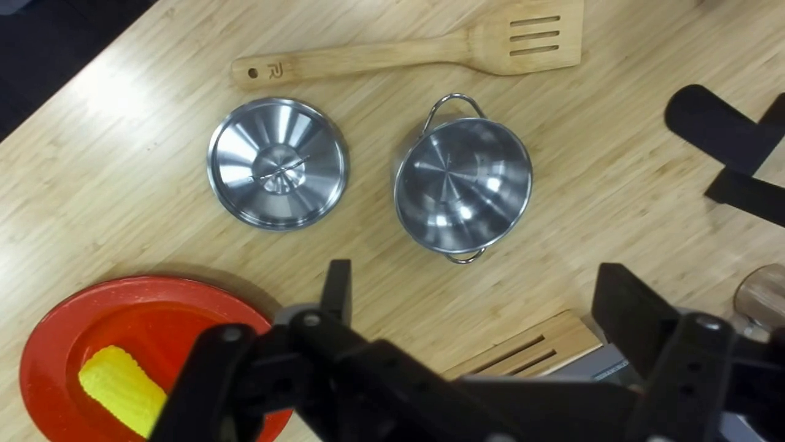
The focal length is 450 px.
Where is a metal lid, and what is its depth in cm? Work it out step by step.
Position in the image: (239, 162)
Edge pixels: (207, 164), (348, 164)
Apparent size = 348 - 207 = 141 px
True size ≈ 11.9 cm
Distance = focal length · true size / apparent size = 450 · 11.9 / 141 = 38.0 cm
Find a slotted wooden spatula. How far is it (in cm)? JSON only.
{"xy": [380, 56], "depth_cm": 36.4}
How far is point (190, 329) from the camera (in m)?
0.442
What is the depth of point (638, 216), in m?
0.486
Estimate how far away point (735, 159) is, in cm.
46.7
